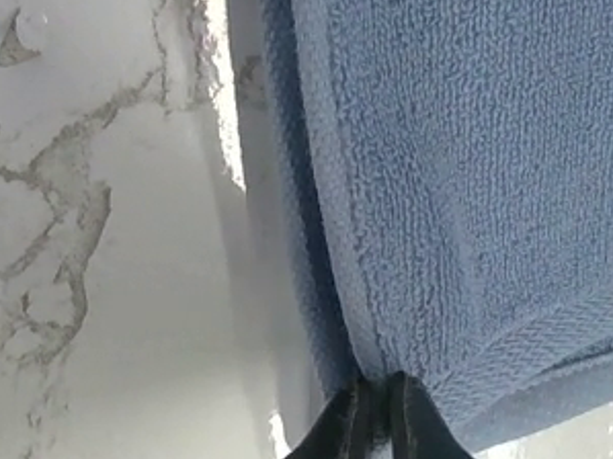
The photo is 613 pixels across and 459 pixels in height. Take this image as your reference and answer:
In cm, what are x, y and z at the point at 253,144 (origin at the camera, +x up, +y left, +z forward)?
(1.4, 0.9, 13.9)

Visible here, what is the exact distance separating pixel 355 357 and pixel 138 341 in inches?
1.53

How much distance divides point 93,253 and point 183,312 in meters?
0.020

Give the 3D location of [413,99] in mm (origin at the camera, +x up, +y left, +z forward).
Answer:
(21, -18, 133)

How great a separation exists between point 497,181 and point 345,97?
3.4cm

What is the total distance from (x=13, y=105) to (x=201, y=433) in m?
0.072

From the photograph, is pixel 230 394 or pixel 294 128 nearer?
pixel 294 128

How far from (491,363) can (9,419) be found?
90 millimetres

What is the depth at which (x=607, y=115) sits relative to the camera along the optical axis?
0.150 metres

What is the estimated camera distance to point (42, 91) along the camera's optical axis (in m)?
0.124

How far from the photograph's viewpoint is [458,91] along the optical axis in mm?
136

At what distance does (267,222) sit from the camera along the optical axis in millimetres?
146

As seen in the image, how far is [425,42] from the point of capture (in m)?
0.131

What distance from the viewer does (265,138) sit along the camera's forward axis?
0.456 feet

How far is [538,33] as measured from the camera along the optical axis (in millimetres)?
139

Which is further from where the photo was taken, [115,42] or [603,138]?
[603,138]

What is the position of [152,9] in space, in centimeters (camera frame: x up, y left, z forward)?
(3.2, 2.2, 12.5)

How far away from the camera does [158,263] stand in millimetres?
141

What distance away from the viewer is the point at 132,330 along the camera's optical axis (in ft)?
0.473

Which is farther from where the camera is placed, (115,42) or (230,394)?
(230,394)

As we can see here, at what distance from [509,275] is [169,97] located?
0.070 meters
